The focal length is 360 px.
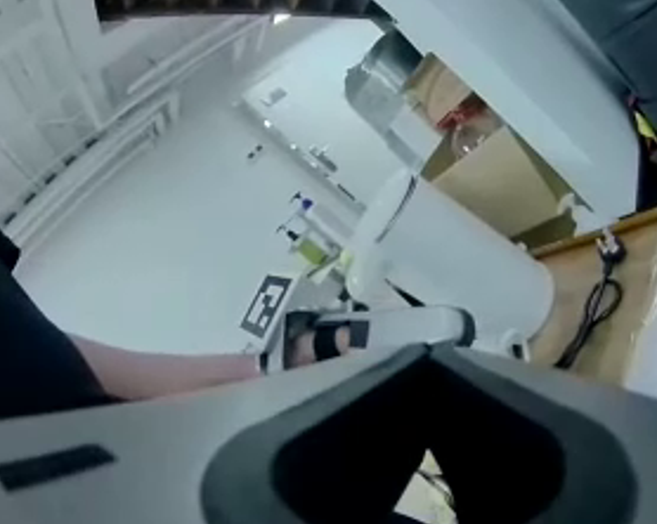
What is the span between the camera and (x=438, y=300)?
42.5cm

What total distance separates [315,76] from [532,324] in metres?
3.080

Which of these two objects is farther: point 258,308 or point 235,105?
point 235,105

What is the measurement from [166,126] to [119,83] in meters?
0.661

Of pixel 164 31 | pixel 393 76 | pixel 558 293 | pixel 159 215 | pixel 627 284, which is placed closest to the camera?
pixel 627 284

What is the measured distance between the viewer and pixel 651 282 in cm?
27.6

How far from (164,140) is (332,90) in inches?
57.59

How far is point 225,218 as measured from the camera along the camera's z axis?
9.330 ft

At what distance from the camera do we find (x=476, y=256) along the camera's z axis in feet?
1.348

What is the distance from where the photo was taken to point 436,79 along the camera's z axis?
121.3 centimetres

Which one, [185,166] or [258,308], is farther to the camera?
[185,166]

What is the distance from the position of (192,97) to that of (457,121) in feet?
8.312

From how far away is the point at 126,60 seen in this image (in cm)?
216.2

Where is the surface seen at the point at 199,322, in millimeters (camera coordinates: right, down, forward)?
(-941, 448, 2752)

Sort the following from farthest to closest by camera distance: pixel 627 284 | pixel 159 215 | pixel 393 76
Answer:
1. pixel 159 215
2. pixel 393 76
3. pixel 627 284

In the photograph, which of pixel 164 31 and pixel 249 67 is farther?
pixel 249 67

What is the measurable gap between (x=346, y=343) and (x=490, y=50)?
0.658 metres

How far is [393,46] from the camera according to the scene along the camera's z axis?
5.175ft

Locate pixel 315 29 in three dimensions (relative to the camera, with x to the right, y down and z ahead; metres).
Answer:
(-0.239, -2.141, 2.978)

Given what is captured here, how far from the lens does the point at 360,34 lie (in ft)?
9.794

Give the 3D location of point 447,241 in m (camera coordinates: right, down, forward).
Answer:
(0.139, -0.021, 0.408)

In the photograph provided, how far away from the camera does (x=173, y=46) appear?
232.8cm

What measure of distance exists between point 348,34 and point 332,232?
2.872m
